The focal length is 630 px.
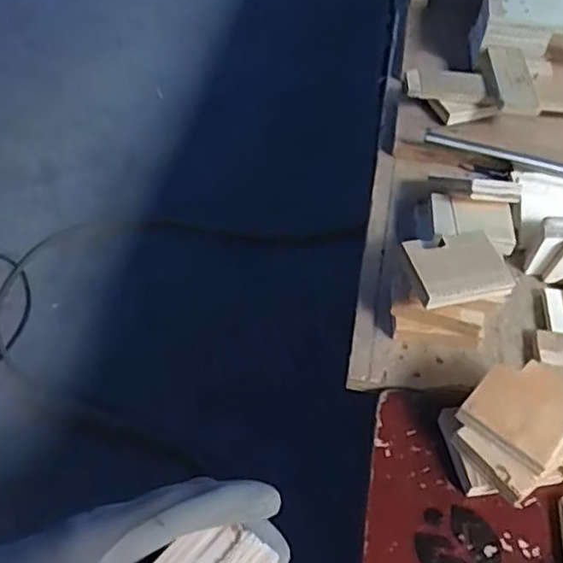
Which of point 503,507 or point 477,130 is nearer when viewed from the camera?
point 503,507

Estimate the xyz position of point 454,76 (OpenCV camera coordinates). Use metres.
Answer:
(0.228, -0.270, 0.846)

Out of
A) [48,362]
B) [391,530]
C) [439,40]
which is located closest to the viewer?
[391,530]

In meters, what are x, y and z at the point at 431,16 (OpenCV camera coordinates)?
(0.239, -0.422, 1.026)

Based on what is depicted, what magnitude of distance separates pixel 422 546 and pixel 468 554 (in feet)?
0.122

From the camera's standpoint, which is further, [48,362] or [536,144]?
[48,362]

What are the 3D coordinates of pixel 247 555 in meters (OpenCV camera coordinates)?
(-0.017, 0.134, 0.303)

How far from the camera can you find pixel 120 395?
1286 millimetres

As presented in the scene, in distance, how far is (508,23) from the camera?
2.839 feet

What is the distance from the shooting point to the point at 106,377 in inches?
51.34

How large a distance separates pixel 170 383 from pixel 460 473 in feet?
2.838

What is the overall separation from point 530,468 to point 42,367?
1.054 m

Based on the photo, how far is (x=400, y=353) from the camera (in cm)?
63.3

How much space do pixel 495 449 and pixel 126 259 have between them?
1.065 m

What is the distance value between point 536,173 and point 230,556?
0.635 metres

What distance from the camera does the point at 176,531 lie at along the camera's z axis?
0.298 metres

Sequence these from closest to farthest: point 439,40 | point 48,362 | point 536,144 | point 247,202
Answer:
point 536,144, point 439,40, point 48,362, point 247,202

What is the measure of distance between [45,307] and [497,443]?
1.079 m

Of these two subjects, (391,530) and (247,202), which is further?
(247,202)

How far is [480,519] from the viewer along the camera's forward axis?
0.523m

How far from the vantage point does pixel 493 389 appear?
538 mm

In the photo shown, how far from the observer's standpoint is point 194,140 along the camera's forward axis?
168.2 cm

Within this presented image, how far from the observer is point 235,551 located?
11.96 inches
